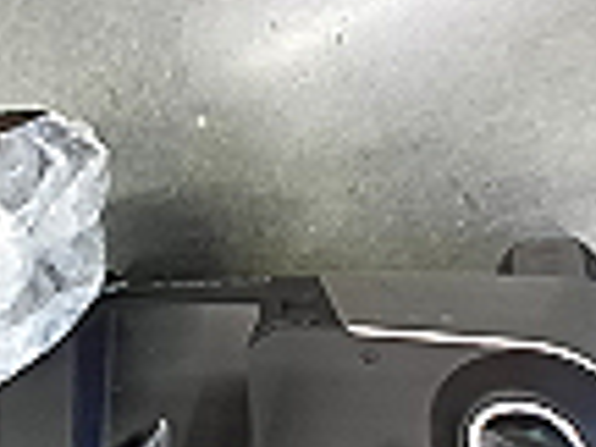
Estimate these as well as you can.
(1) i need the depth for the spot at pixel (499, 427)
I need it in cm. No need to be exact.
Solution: 26
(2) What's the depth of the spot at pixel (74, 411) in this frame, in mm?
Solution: 436
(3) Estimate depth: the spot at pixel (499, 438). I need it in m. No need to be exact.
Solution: 0.24
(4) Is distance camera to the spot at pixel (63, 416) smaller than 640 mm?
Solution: Yes
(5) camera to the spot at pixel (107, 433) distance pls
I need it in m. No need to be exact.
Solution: 0.45
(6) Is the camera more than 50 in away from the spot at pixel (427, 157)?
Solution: No
